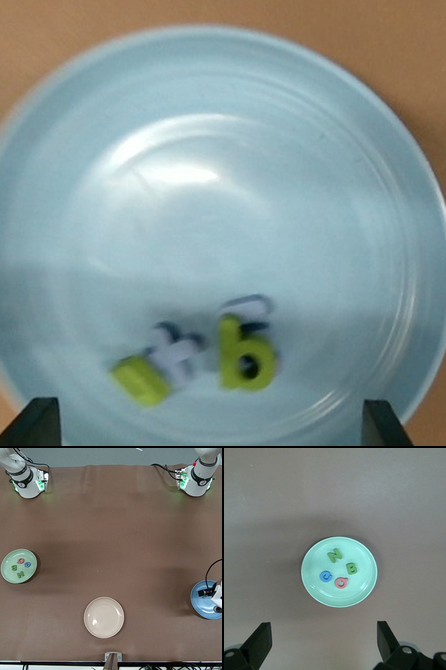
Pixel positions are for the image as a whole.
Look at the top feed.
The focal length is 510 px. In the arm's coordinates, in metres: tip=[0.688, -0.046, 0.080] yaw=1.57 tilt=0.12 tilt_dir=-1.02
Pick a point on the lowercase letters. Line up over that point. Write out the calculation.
Lowercase letters: at (230, 363)
Where the gripper would land: (231, 363)
Error right in the picture ≈ -0.001 m
Error up in the picture ≈ 0.000 m
Picture right, in the arm's axes = (cos(yaw), sin(yaw)) = (cos(1.57), sin(1.57)) = (0.001, 1.000)
Picture up, in the arm's axes = (-sin(yaw), cos(yaw)) = (-1.000, 0.001)
Move = error right × picture right + error up × picture up = -0.001 × (0.001, 1.000) + 0.000 × (-1.000, 0.001) = (0.000, -0.001) m
New position = tip + move = (0.688, -0.046) + (0.000, -0.001) = (0.688, -0.047) m
Distance to move = √(0.000² + (-0.001)²) = 0.001 m
Lined up before moving (within 0.02 m)? 0.001 < 0.02, so yes
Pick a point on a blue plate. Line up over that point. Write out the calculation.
Blue plate: at (81, 177)
Where the gripper would land: (231, 363)
Error right in the picture ≈ -0.065 m
Error up in the picture ≈ 0.079 m
Picture right, in the arm's axes = (cos(yaw), sin(yaw)) = (cos(1.57), sin(1.57)) = (0.001, 1.000)
Picture up, in the arm's axes = (-sin(yaw), cos(yaw)) = (-1.000, 0.001)
Move = error right × picture right + error up × picture up = -0.065 × (0.001, 1.000) + 0.079 × (-1.000, 0.001) = (-0.079, -0.065) m
New position = tip + move = (0.688, -0.046) + (-0.079, -0.065) = (0.609, -0.111) m
Distance to move = √((-0.079)² + (-0.065)²) = 0.102 m
Lined up before moving (within 0.02 m)? 0.102 ≥ 0.02, so no
